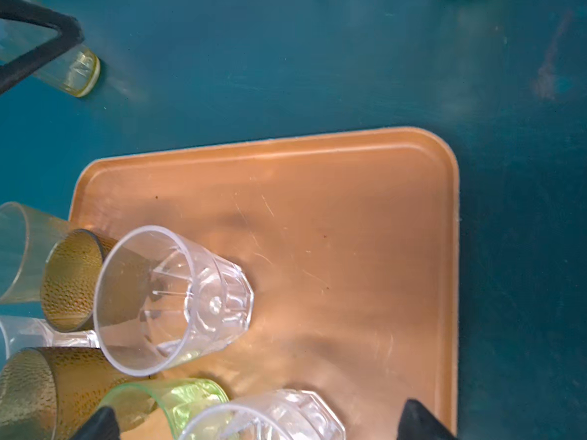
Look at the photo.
Operator: are your jaws left of the tall amber tumbler seen at 54,382?
1. No
2. Yes
Robot: 1
Operator: would moving the gripper left put more distance between it and the orange tray seen at 331,213?
1. No
2. Yes
Robot: 2
Operator: In this photo, which way must the tall amber tumbler seen at 54,382 travel vertically to reach the orange tray seen at 331,213: up or down?
1. down
2. up
Robot: 2
